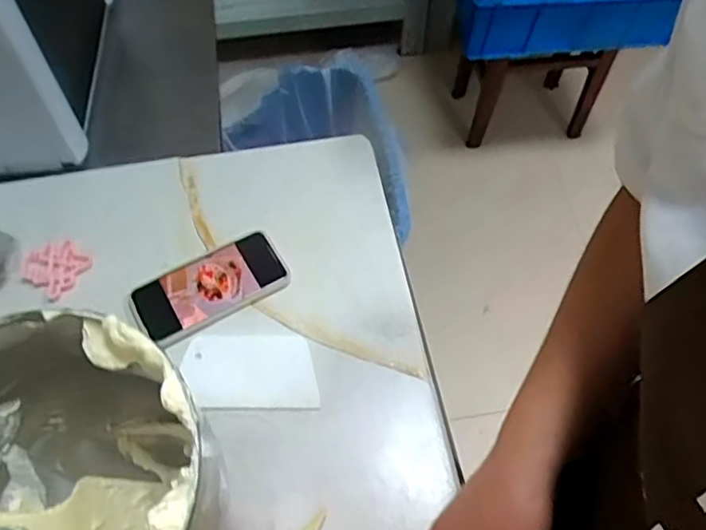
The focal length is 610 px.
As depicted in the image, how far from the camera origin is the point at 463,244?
1.735 m

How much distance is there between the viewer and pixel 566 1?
1.241 metres

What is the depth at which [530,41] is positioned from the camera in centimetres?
138.0

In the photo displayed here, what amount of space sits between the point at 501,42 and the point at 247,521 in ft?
3.650

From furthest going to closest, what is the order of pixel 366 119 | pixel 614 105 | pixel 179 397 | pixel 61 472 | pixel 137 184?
pixel 614 105 → pixel 366 119 → pixel 137 184 → pixel 61 472 → pixel 179 397

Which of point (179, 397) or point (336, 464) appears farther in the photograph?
point (336, 464)

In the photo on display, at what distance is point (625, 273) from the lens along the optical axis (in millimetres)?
423

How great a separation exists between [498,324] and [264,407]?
123.6 cm

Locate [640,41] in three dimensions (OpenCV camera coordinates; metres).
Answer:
(0.710, -0.552, 1.514)

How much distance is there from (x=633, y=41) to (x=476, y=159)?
0.500m

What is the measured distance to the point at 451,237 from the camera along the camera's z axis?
5.651ft

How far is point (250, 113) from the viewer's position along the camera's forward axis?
1.227m

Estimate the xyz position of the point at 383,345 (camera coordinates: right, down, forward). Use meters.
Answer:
(0.032, 0.083, 0.638)

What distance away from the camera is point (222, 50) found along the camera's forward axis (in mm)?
1605

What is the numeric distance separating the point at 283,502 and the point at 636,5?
128.1 cm

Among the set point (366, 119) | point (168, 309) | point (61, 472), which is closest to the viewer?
point (61, 472)

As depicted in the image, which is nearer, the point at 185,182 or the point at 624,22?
the point at 185,182

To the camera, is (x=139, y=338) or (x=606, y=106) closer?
(x=139, y=338)

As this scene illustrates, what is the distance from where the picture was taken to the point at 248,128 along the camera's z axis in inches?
48.97

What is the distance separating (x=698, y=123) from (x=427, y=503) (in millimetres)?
421

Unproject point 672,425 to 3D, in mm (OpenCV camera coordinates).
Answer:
(150, 75, 288)

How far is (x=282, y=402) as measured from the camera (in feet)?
1.971

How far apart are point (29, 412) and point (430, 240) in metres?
1.309
